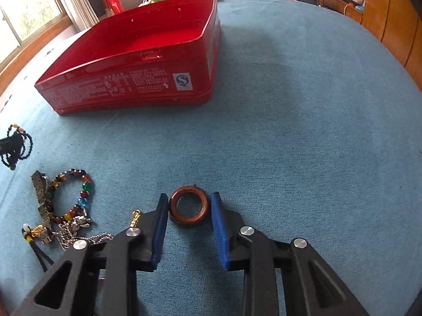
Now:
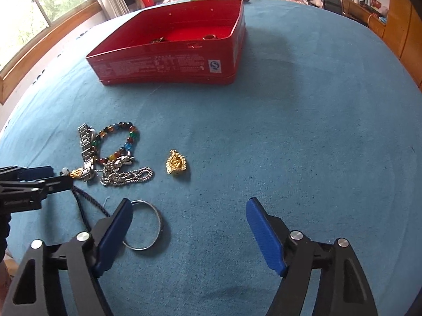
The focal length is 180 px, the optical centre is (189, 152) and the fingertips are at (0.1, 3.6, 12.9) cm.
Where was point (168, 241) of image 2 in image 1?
out of view
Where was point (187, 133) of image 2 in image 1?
[152, 185]
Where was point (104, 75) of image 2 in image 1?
[57, 104]
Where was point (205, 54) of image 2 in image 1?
[168, 67]
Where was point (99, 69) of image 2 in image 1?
[49, 97]
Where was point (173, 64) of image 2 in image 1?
[128, 84]
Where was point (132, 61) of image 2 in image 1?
[81, 85]
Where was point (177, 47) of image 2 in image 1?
[130, 60]
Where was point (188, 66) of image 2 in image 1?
[147, 85]
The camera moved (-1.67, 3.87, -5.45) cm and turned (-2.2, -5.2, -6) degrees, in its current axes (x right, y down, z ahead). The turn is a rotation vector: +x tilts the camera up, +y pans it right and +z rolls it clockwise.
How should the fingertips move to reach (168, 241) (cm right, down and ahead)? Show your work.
Same point in image 1: out of view, so can't triangulate
Depth by eye ≈ 14.6 cm
Right of the camera ≈ -1.8 cm
Down from the camera ≈ 7.9 cm
Offset = (right, down, depth) - fingertips = (-1.8, 7.9, 14.6) - (0.1, 3.6, 12.9) = (-1.9, 4.3, 1.7) cm
If I closed now, would that point be between the fingertips? no
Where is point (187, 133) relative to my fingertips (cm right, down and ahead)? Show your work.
Same point in image 1: (152, 185)
Lens distortion: small
Corrected for the turn = (152, 185) rotated by (2.2, 5.2, 6) degrees = (166, 174)
Disparity in y = 174 - 133 = 41 px
Pixels from centre = 174 - 152 = 22 px
Depth = (focal length * move down - pixels from centre * move ahead) / disparity = (180 * 3.87 - 22 * (-5.45)) / 41 = (696.6 - (-119.9)) / 41 = 816.5 / 41 = 19.9 cm
Right of the camera = (x - centre x) * depth / focal length = (187 - 189) * 19.9 / 180 = -0.2 cm
Down from the camera = (y - centre y) * depth / focal length = (133 - 152) * 19.9 / 180 = -2.1 cm
Offset = (right, down, depth) - fingertips = (-0.2, -2.1, 19.9) - (0.1, 3.6, 12.9) = (-0.3, -5.7, 7.0) cm
If I closed now, would that point be between the fingertips? no
